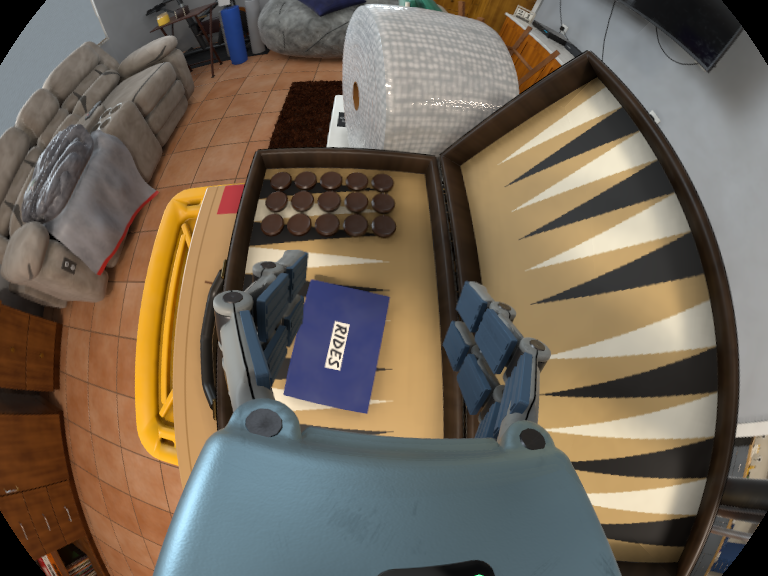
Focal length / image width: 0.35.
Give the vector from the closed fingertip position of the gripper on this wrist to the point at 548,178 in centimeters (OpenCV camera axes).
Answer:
(17.9, -13.2, 8.7)

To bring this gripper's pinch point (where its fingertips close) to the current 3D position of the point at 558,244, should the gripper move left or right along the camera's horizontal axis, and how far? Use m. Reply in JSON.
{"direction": "right", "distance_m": 0.174}

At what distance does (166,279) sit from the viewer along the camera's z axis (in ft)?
1.20

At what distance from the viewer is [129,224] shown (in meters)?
0.97

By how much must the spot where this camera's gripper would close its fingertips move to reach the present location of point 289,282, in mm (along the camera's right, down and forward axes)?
(-41, -16, -33)

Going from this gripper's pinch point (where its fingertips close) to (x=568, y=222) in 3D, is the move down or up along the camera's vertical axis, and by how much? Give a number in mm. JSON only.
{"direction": "up", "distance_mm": 78}

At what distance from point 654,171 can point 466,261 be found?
0.23 meters

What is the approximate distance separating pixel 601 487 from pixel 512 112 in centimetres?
41.0

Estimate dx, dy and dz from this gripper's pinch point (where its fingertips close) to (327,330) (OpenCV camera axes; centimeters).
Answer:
(-5.9, 3.1, 12.8)

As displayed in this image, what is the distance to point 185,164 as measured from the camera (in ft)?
4.06

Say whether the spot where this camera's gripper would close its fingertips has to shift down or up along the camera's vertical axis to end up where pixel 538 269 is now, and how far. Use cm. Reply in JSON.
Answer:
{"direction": "up", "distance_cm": 3.3}

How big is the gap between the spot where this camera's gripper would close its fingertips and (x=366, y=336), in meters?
0.14

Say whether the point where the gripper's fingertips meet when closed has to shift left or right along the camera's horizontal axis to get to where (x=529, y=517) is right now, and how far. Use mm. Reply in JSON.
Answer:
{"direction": "right", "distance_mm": 28}

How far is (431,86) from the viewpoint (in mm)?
406

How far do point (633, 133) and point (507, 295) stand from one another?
0.23 metres

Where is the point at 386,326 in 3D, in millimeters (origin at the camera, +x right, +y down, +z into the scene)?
(3, 44, 304)

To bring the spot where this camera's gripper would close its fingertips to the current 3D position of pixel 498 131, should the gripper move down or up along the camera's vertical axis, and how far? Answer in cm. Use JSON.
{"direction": "up", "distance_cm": 21.7}

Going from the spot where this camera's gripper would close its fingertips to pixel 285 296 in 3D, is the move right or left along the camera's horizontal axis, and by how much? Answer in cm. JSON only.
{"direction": "left", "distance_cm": 4.2}

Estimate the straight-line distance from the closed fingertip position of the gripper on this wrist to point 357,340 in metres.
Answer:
0.14

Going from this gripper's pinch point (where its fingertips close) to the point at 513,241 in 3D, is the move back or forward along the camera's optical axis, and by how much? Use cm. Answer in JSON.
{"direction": "forward", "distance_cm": 12.3}
